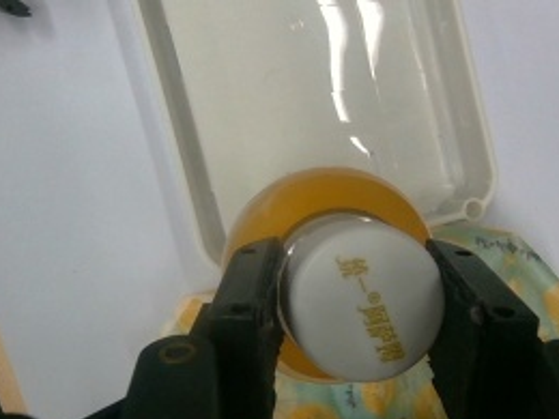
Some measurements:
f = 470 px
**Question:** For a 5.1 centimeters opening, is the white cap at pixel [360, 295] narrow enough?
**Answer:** Yes.

